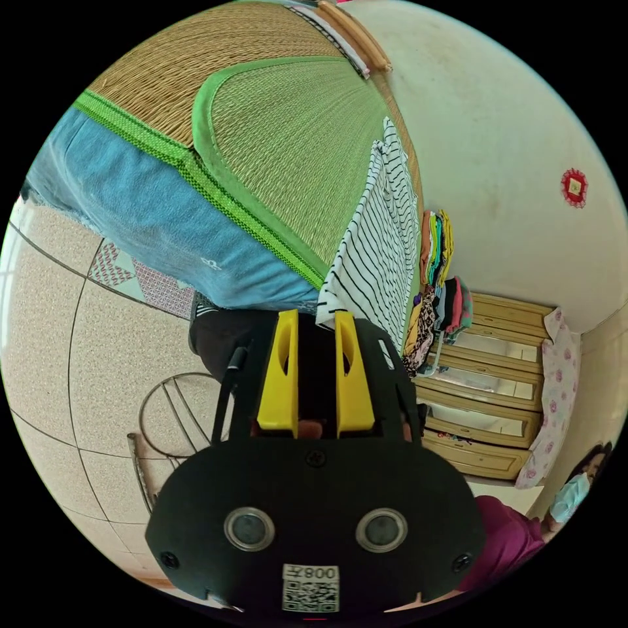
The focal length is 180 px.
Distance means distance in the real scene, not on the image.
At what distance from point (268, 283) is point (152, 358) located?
2.117 ft

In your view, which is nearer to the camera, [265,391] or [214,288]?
[265,391]

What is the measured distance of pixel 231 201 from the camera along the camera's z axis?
113 millimetres

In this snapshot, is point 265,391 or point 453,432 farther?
point 453,432

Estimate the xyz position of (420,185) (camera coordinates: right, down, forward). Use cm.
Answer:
(62.5, -80.3, 82.5)

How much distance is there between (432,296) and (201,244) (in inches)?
52.76

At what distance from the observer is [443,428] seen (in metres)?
1.375

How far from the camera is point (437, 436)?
4.491ft

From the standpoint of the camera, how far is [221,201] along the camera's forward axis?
108mm

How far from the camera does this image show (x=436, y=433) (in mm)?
1394

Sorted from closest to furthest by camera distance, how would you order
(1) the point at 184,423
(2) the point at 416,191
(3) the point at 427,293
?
(1) the point at 184,423 < (2) the point at 416,191 < (3) the point at 427,293

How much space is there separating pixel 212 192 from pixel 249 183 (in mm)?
33

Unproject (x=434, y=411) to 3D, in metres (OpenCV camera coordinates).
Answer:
(1.236, 0.963, 1.535)

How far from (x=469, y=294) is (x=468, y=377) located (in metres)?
0.852

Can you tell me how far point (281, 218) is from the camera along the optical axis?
0.150 metres

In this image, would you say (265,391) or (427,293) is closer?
(265,391)

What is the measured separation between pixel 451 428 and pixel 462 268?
1586mm

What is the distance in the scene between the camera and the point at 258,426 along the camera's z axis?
0.060m

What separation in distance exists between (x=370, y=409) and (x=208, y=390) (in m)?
0.847

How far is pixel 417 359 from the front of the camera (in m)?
0.925

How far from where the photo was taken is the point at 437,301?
1153 mm

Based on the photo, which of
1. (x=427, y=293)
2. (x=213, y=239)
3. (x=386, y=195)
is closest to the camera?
(x=213, y=239)

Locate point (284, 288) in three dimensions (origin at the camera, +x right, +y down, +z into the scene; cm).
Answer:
(-3.7, -3.7, 21.3)
